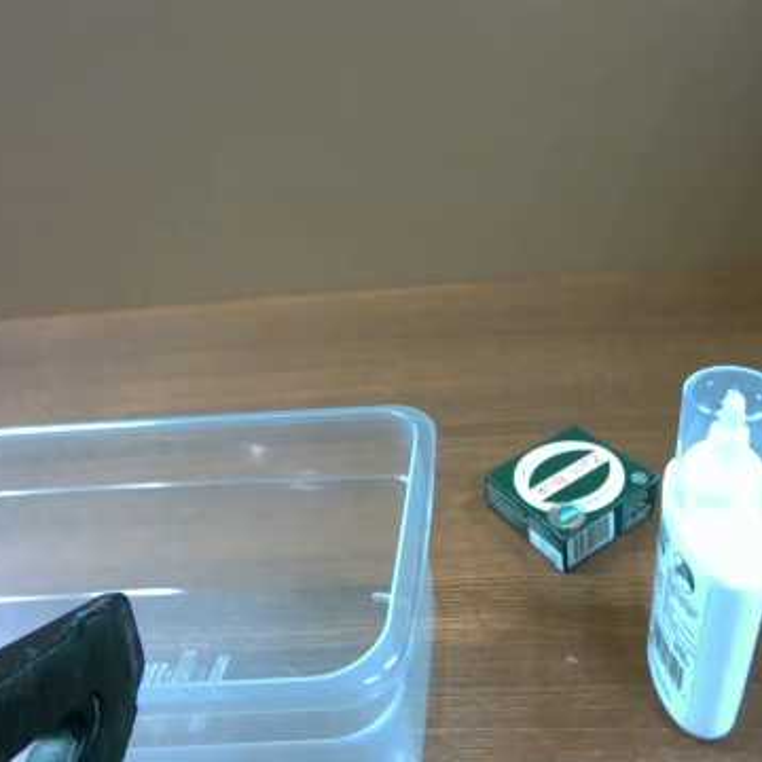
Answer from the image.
[request] Should a rope on the container at [242, 517] be pulled rightwards to centre it in the frame?
[reply] yes
[request] Is it false that the container at [242, 517] sits left of the photo's centre?
[reply] no
